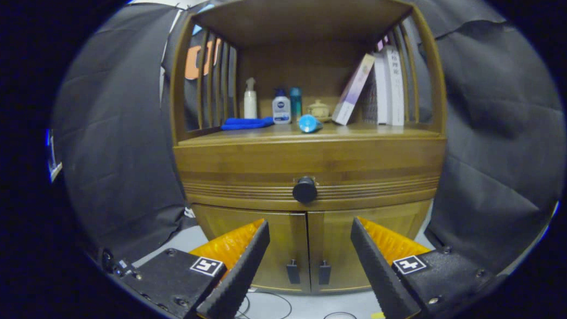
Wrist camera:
Operator: Where along the depth axis is the spot at pixel 259,134, counting from the camera? Answer in mm. Just the number.
Robot: 343
Operator: What distance separates the cloth near 245,124 from the camera? Answer in mm. Just the number.
Robot: 491
Operator: Depth to the spot at pixel 311,68, please. Answer in mm. Just the number.
Robot: 534
